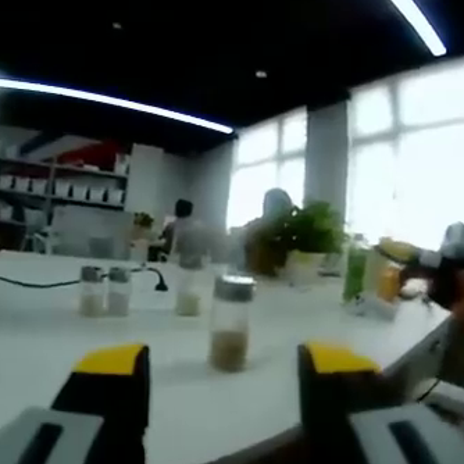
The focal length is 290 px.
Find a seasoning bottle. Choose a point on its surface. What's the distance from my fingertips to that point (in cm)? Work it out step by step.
Where the fingertips would meet: at (219, 330), depth ~ 12.4 cm
Seasoning bottle: at (235, 291), depth ~ 34.7 cm
Ahead = object depth - fingertip depth = 34.7 - 12.4 = 22.3 cm
Right of the fingertips ~ 1.5 cm
Down from the fingertips ~ 3.8 cm
Total distance = sqrt(ahead**2 + right**2 + down**2) = sqrt(22.3**2 + 1.5**2 + 3.8**2) = 22.7 cm
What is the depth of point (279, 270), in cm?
132.8
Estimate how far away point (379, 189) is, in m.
2.570
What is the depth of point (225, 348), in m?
0.345
